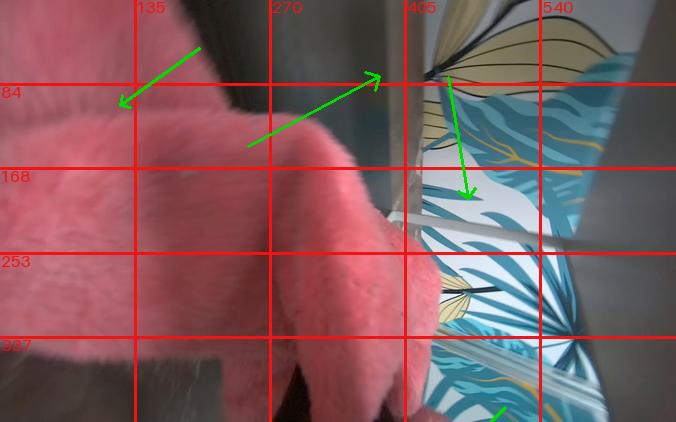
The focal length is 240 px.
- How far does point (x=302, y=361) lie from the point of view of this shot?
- 6.6 cm
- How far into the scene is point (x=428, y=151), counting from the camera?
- 42.2 cm
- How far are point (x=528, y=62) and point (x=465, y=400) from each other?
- 57.4 cm
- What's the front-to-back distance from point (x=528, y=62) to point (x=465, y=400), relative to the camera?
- 18.0 cm
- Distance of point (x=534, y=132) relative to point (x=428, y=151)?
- 14.5 cm
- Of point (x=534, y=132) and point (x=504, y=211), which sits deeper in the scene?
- point (x=504, y=211)
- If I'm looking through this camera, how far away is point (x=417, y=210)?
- 41.8 cm
